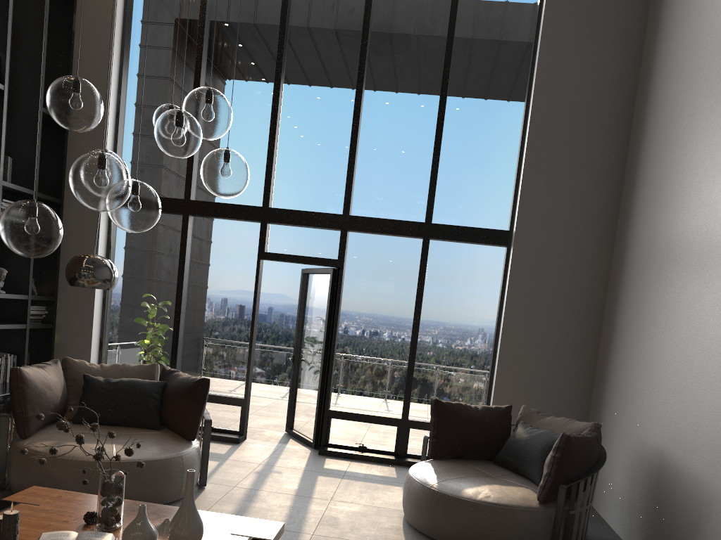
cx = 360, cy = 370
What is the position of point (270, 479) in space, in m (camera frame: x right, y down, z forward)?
(-0.78, 0.96, 5.36)

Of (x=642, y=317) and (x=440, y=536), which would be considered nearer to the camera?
(x=440, y=536)

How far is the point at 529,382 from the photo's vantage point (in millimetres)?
6170

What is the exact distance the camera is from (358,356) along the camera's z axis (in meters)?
6.60

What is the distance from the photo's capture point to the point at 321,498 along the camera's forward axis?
501cm

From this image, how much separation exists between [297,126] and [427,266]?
79.2 inches

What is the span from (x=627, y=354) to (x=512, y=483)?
65.0 inches

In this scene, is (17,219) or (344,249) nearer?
(17,219)

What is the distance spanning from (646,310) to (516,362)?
1.52m

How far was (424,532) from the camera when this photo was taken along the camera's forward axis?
4379 mm

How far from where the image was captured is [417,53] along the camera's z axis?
247 inches

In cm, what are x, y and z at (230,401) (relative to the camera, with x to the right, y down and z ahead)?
(-141, 34, 668)

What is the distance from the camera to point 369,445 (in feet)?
21.8

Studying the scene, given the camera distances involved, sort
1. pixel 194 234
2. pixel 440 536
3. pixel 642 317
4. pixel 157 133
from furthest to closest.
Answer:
pixel 194 234, pixel 642 317, pixel 440 536, pixel 157 133

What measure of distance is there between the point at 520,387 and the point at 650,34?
3455mm

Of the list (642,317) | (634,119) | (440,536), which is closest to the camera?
(440,536)

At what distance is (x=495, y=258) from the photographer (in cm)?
637

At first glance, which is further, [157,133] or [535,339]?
[535,339]

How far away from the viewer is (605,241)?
598cm

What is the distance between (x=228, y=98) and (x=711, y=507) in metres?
5.83

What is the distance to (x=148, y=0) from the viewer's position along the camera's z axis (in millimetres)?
6528

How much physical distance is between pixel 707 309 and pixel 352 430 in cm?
375

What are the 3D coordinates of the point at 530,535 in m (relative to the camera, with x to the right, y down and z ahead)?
(1.12, 1.09, 4.07)
